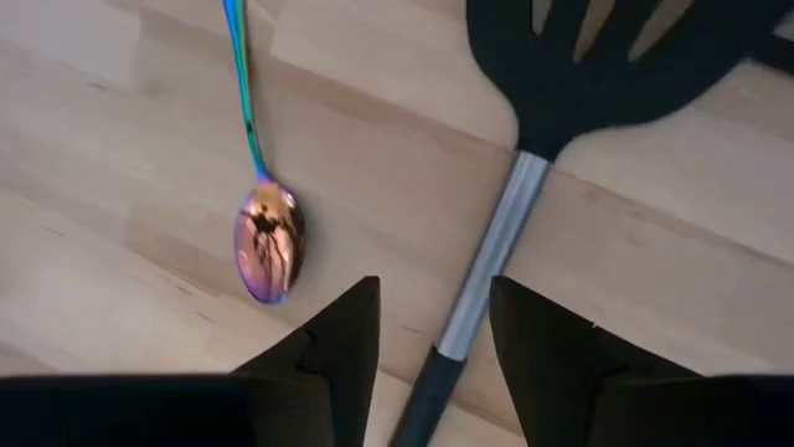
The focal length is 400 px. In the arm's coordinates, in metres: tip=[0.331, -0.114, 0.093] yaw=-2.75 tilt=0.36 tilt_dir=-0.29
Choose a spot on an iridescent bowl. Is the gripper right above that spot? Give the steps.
Iridescent bowl: pixel (267, 242)
Spot straight below the gripper: (476, 240)
Gap right in the image: about -0.103 m
Gap up in the image: about -0.001 m
Image right, in the arm's axes = (cos(yaw), sin(yaw)) = (cos(-2.75), sin(-2.75)) = (-0.924, -0.382)
Image up, in the arm's axes = (-sin(yaw), cos(yaw)) = (0.382, -0.924)
Move = gap right * image right + gap up * image up = -0.103 * (-0.924, -0.382) + (-0.001) * (0.382, -0.924) = (0.095, 0.040) m
Goal = tip + move = (0.331, -0.114) + (0.095, 0.040) = (0.426, -0.074) m
Distance to move = sqrt(0.095^2 + 0.040^2) = 0.103 m
Lined up (within 0.02 m)? 0.103 >= 0.02, so no
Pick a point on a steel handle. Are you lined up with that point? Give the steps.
Steel handle: pixel (486, 262)
Spot straight below the gripper: (476, 240)
Gap right in the image: about 0.006 m
Gap up in the image: about -0.008 m
Image right, in the arm's axes = (cos(yaw), sin(yaw)) = (cos(-2.75), sin(-2.75)) = (-0.924, -0.382)
Image up, in the arm's axes = (-sin(yaw), cos(yaw)) = (0.382, -0.924)
Move = gap right * image right + gap up * image up = 0.006 * (-0.924, -0.382) + (-0.008) * (0.382, -0.924) = (-0.009, 0.005) m
Goal = tip + move = (0.331, -0.114) + (-0.009, 0.005) = (0.322, -0.109) m
Distance to move = sqrt((-0.009)^2 + 0.005^2) = 0.010 m
Lined up (within 0.02 m)? 0.010 < 0.02, so yes
